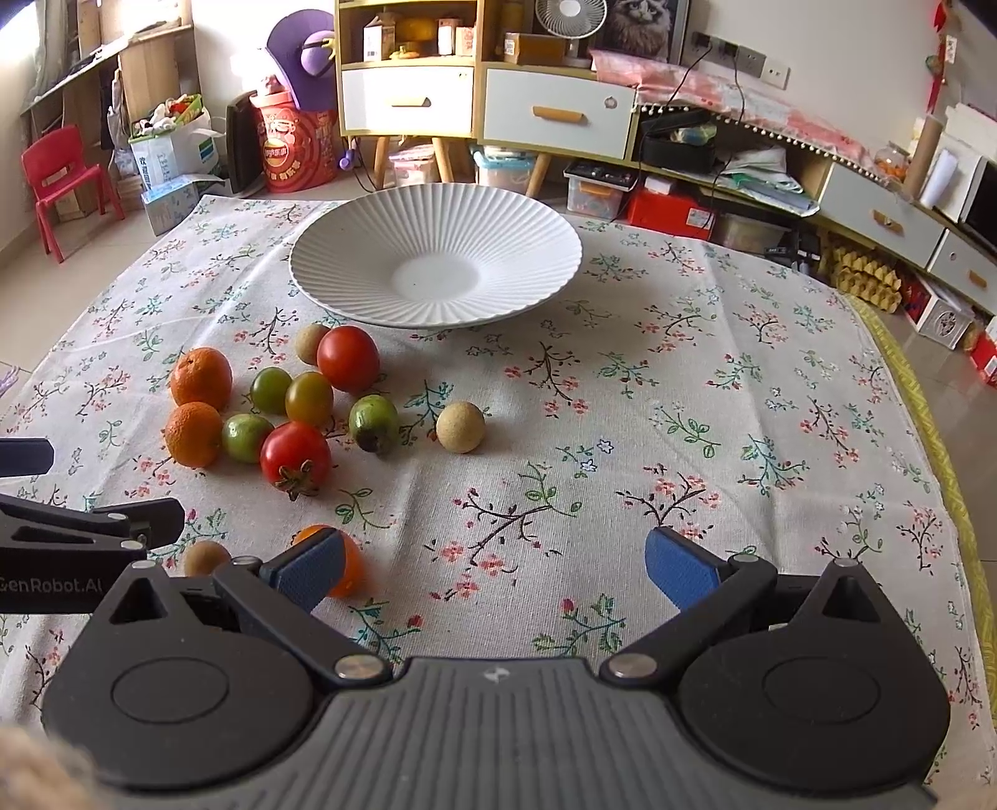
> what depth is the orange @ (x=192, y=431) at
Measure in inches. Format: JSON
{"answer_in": 8.2}
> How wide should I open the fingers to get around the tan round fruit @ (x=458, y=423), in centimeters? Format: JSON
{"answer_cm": 2.5}
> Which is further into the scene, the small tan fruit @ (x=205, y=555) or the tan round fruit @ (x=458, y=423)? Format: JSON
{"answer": "tan round fruit"}
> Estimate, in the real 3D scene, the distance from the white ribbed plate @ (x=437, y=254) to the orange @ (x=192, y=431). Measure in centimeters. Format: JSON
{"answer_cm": 23.0}
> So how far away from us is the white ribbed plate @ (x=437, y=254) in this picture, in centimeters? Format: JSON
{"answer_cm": 35.2}
